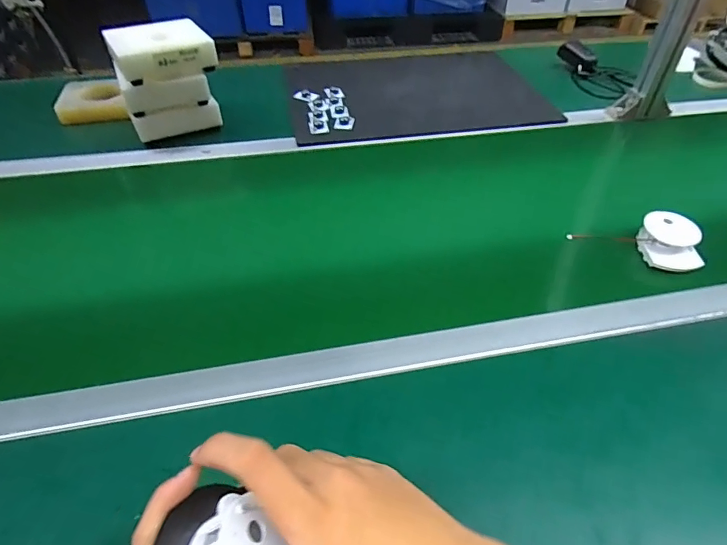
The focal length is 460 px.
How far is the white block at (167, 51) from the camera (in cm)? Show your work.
Endpoints: (111, 59), (215, 44)
Real span ~ 16.6 cm
Apparent span = sqrt((215 - 111)**2 + (59 - 44)**2) = 105 px
Depth = focal length * real span / apparent span = 460 * 16.6 / 105 = 72.7 cm
